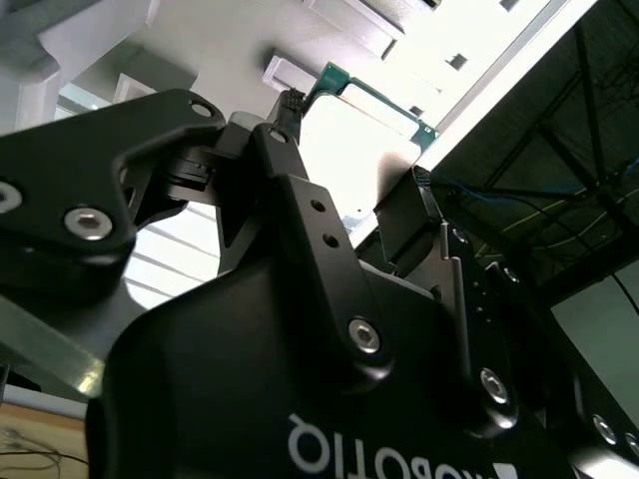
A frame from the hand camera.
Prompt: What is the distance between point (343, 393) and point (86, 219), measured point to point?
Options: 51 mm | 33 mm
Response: 51 mm

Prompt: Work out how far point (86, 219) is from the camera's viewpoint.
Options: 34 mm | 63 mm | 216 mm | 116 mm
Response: 63 mm

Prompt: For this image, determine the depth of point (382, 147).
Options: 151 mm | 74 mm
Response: 151 mm

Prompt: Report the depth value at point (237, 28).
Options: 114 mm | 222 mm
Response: 222 mm

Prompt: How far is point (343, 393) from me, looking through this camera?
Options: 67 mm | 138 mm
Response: 67 mm

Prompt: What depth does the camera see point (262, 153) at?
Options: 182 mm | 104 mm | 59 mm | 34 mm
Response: 104 mm

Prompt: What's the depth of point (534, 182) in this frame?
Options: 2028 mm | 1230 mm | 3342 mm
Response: 1230 mm

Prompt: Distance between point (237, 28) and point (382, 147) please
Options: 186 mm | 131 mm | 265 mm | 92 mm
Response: 131 mm

